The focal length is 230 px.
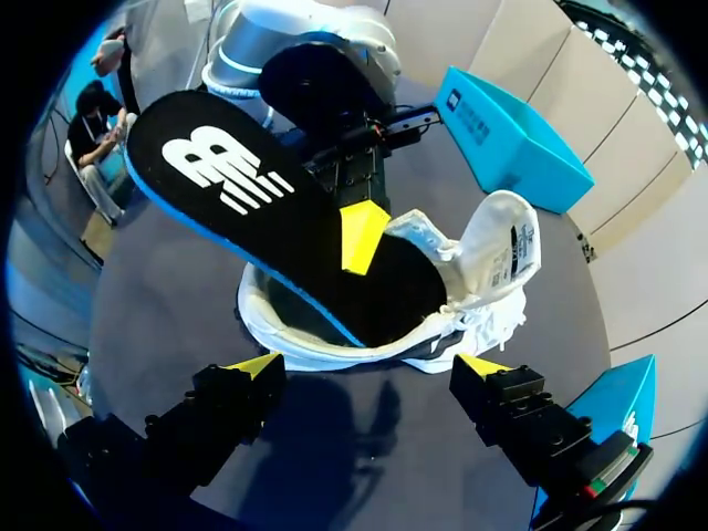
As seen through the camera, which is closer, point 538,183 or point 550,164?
point 550,164

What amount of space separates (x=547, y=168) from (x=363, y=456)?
51.0cm

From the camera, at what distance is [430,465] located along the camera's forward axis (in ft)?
0.583

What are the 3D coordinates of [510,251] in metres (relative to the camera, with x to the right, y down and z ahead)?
(0.083, -0.012, 0.120)

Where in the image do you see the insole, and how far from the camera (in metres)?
(256, 211), 0.078 metres

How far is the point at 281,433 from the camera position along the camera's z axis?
0.170 metres

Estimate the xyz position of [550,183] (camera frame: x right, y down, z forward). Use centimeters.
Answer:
(36.1, -17.8, 33.8)

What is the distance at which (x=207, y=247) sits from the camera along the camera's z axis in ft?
0.752

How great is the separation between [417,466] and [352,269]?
0.714 ft

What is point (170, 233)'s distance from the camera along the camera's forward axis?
0.223 metres

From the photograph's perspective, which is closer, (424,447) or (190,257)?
(424,447)

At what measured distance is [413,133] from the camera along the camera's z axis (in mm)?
135

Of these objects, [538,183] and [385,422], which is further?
[538,183]

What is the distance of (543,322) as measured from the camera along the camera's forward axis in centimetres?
28.4

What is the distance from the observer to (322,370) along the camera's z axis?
0.199 m

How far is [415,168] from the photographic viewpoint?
35.9 cm

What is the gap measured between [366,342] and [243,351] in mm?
138

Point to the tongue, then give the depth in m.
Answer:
(511, 247), 0.120 m

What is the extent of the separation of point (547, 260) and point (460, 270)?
1.048ft
